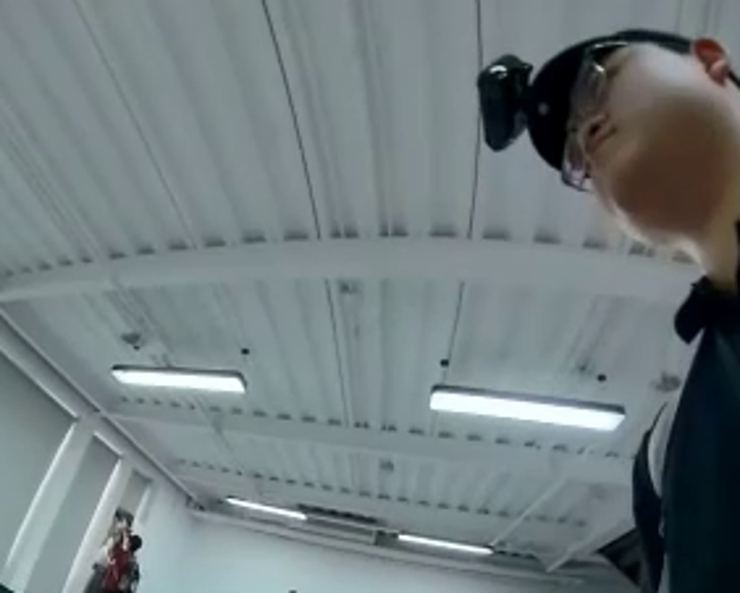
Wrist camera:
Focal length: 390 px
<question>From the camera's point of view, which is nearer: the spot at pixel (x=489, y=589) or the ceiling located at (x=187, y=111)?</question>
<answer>The ceiling located at (x=187, y=111)</answer>
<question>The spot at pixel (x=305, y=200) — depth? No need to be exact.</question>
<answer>200 cm</answer>
